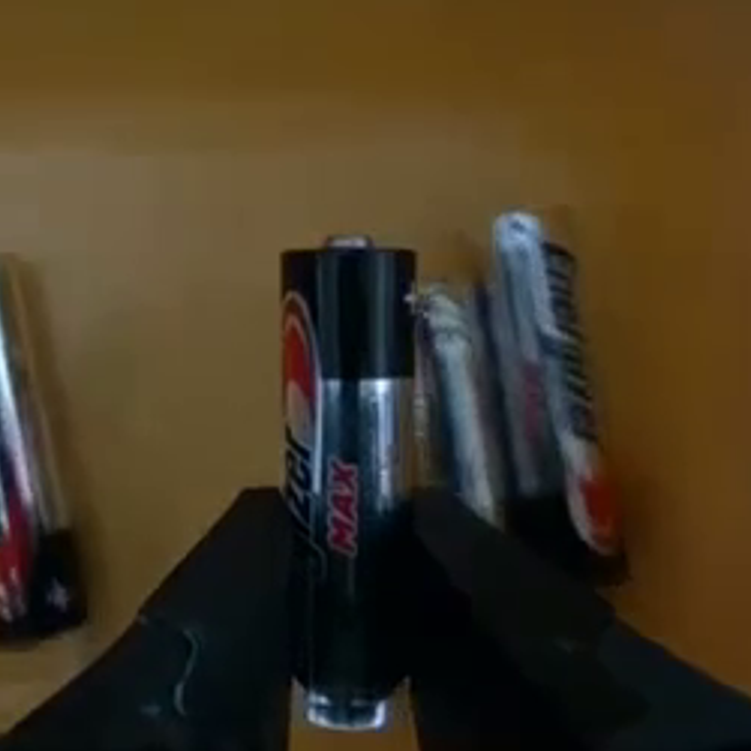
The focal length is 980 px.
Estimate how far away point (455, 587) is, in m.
0.079
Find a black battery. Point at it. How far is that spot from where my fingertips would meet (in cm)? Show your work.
Where the fingertips would meet: at (335, 534), depth: about 10.9 cm
Black battery: at (346, 280), depth: about 9.2 cm
Ahead = object depth - fingertip depth = 9.2 - 10.9 = -1.7 cm
Right of the fingertips: about 0.0 cm
Down from the fingertips: about -2.7 cm
Total distance = sqrt(ahead^2 + right^2 + down^2) = sqrt((-1.7)^2 + 0.0^2 + (-2.7)^2) = 3.2 cm
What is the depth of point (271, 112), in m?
0.128
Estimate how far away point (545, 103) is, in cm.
12.5
